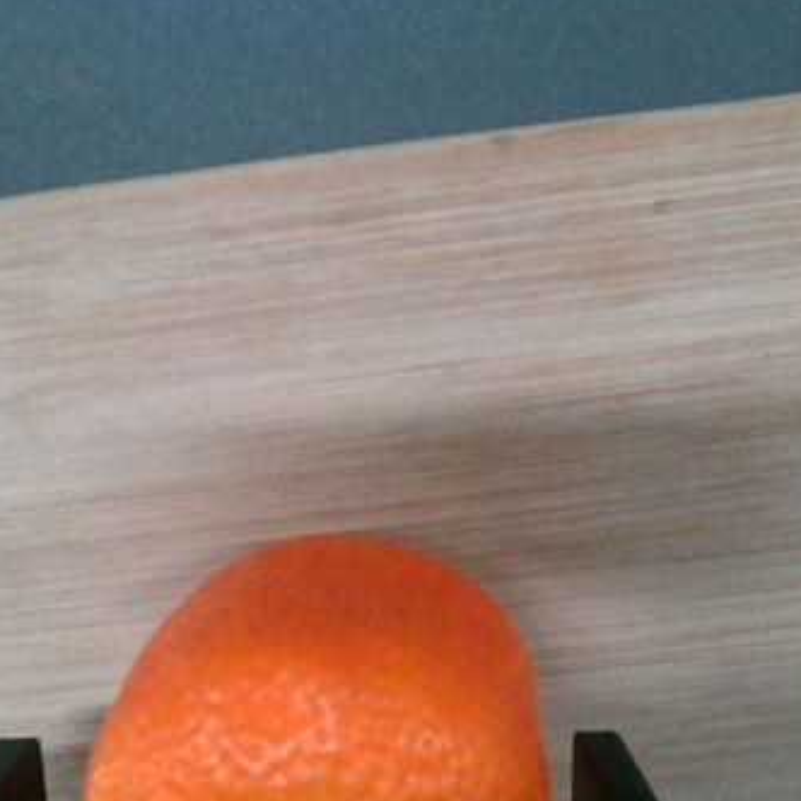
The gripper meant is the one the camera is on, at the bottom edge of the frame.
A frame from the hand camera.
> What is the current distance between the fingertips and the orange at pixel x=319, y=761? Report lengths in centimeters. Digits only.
6.0
